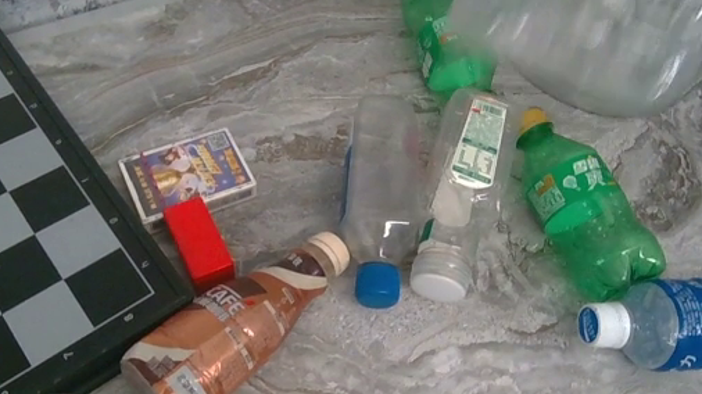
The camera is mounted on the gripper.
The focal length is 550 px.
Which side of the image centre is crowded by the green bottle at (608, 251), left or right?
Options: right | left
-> right
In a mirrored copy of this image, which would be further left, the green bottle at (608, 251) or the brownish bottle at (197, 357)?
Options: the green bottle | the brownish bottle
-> the green bottle
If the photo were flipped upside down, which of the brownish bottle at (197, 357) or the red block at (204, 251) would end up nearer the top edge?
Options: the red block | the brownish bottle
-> the brownish bottle
